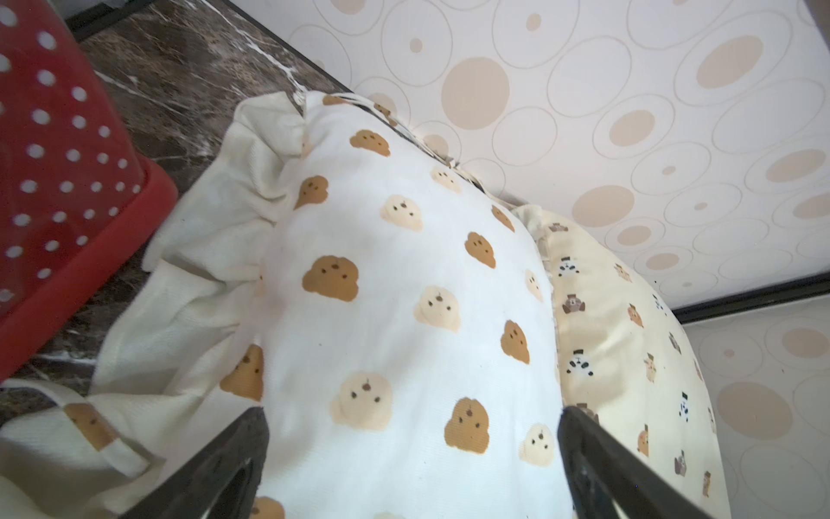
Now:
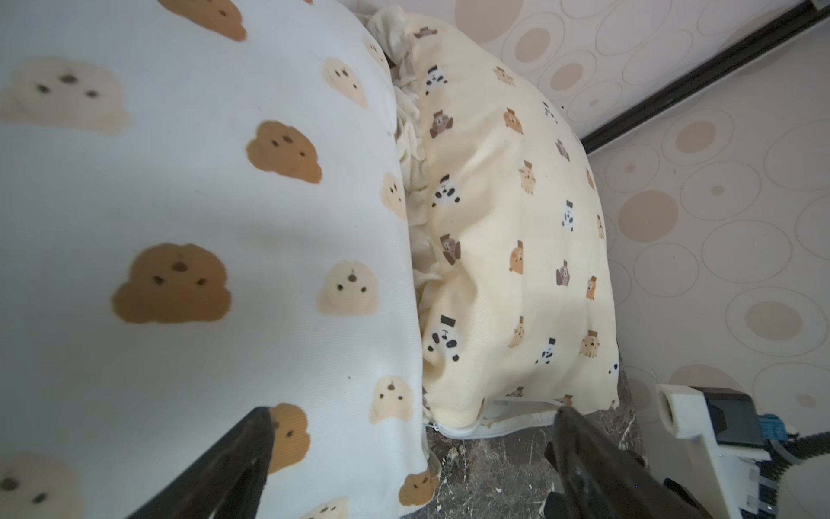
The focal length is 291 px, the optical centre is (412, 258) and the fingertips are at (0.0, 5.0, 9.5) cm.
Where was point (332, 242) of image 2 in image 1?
[533, 408]
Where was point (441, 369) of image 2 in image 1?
out of view
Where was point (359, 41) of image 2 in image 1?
[533, 248]
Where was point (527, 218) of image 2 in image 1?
[651, 404]
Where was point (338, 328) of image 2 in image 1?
[529, 473]
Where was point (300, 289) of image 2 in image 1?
[515, 439]
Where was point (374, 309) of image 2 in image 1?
[550, 463]
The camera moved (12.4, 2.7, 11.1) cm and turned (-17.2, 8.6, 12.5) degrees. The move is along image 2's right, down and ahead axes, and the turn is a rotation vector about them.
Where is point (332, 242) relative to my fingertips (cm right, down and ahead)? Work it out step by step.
Same point in image 1: (533, 408)
Lens distortion: small
Corrected for the turn = (533, 408) rotated by (17.2, -8.6, -12.5) degrees = (493, 285)
Shift in x = 493 - 332 = 161 px
Pixels from centre = 493 - 412 = 81 px
Depth = (focal length * move right - pixels from centre * move ahead) / shift = (291 * 12.4 - 81 * 11.1) / 161 = (3608.4 - 899.1) / 161 = 2709.3 / 161 = 16.8 cm
Right of the camera = (x - centre x) * depth / focal length = (332 - 412) * 16.8 / 291 = -4.6 cm
Down from the camera = (y - centre y) * depth / focal length = (242 - 258) * 16.8 / 291 = -0.9 cm
From the fingertips = (right, down, depth) - fingertips = (-4.6, -0.9, 16.8) - (0.0, 5.0, 9.5) = (-4.6, -5.9, 7.3) cm
Between the fingers? no
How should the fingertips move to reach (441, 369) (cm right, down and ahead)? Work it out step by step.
Same point in image 1: out of view, so can't triangulate
Depth: about 22.5 cm
Right of the camera: about 2.3 cm
Down from the camera: about 8.0 cm
From the fingertips = (right, down, depth) - fingertips = (2.3, 8.0, 22.5) - (0.0, 5.0, 9.5) = (2.3, 3.0, 13.0) cm
Between the fingers? no
